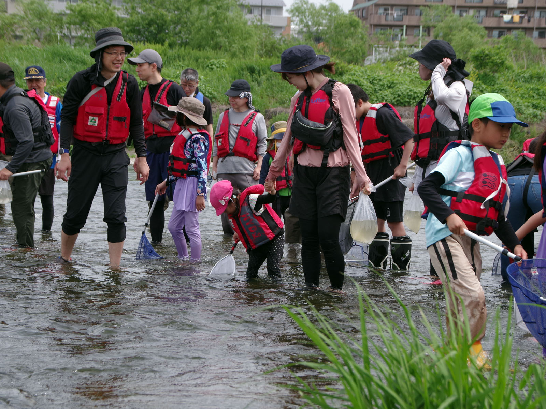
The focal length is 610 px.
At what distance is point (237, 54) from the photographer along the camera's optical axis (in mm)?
42756

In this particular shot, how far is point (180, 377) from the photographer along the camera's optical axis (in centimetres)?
324

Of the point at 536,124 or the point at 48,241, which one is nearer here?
the point at 48,241

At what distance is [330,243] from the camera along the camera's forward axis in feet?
16.2

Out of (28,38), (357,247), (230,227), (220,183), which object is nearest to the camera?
(220,183)

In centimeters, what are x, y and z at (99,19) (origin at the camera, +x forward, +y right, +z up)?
(4963, -1402, 1499)

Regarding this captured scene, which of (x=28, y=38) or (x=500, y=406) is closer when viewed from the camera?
(x=500, y=406)

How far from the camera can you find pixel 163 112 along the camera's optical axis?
279 inches

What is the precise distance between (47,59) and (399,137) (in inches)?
1061

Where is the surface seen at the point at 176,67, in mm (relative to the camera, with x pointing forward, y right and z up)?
(32289, -5089, 7226)

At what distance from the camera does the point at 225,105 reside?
27665mm

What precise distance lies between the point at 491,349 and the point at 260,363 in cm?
144

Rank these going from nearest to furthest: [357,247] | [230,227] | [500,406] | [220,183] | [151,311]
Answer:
[500,406] → [151,311] → [220,183] → [357,247] → [230,227]

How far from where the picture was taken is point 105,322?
13.6 feet

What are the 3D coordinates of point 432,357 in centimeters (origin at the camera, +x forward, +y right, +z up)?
(230, 59, -57)

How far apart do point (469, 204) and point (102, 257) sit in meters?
4.15

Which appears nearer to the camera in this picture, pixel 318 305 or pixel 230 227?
pixel 318 305

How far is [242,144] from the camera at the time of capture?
7707mm

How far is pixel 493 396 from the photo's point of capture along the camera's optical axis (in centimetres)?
206

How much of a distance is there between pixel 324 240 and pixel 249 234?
91cm

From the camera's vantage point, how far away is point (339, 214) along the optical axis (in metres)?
4.86

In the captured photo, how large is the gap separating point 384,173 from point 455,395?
4434 millimetres

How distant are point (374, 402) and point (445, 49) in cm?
418
